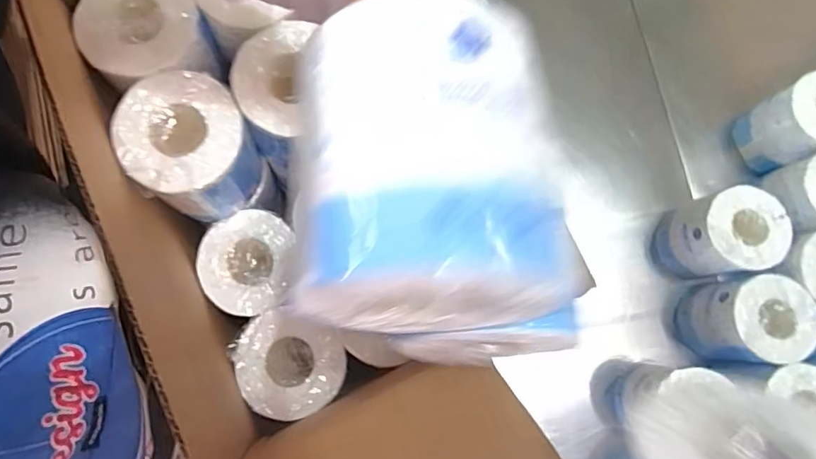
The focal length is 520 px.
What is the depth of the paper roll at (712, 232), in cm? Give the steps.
Opposite edges: (648, 244), (792, 225)
Actual size: about 18.5 cm
Size in the image = sqrt((792 - 648)^2 + (244 - 225)^2) = 145 px
Depth = focal length * actual size / size in the image = 520 * 18.5 / 145 = 66.3 cm
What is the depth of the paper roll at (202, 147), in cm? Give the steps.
Opposite edges: (147, 76), (223, 220)
Actual size: about 14.3 cm
Size in the image = sqrt((223 - 147)^2 + (220 - 76)^2) = 163 px
Depth = focal length * actual size / size in the image = 520 * 14.3 / 163 = 45.6 cm
